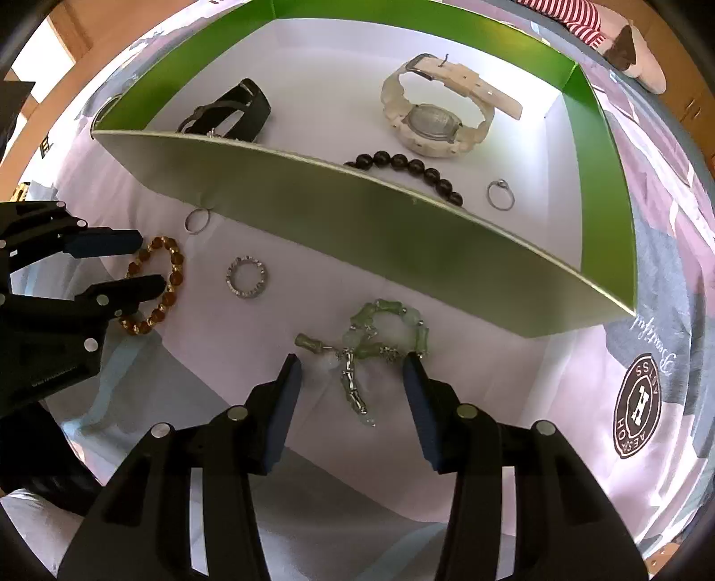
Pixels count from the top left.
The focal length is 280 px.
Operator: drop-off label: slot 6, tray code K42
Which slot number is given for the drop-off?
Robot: Slot 6
Operator: At what distance from the camera does the surface at [378, 229] appear?
Robot: ~86 mm.
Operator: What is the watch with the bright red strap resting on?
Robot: The watch in the box has a pale cream or beige strap, not a bright red one, and it rests on the box's white bottom.
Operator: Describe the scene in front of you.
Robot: An open box with green sides and a white interior sits on a patterned cloth in pink, grey and white, holding watches, a dark beaded bracelet and a ring. More jewelry lies outside it, including rings and a pale green beaded piece between the black gripper fingers in front. At the left, another black gripper is at a reddish-brown beaded bracelet.
